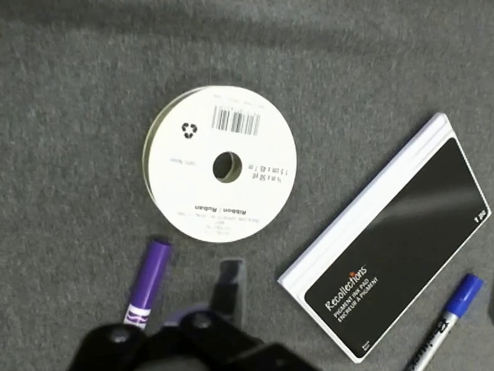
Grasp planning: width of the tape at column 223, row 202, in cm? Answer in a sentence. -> Side to side, the width of the tape at column 223, row 202 is about 10.2 cm.
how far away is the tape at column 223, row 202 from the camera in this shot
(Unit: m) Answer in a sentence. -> Along the camera's viewing axis, the tape at column 223, row 202 is 0.306 m out.
